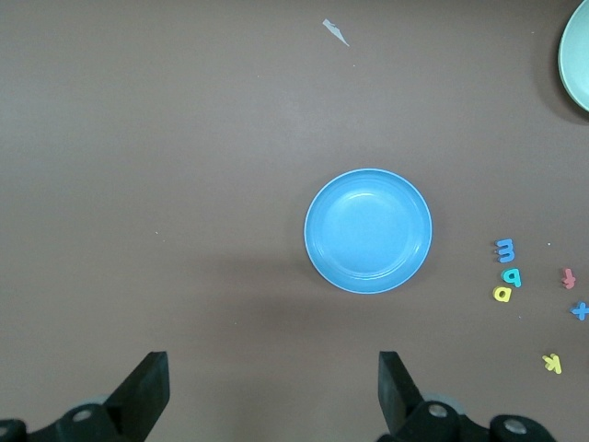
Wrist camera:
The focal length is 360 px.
Give me the fingertip distance to the blue plate near 369,231. Roughly is fine. 426 millimeters
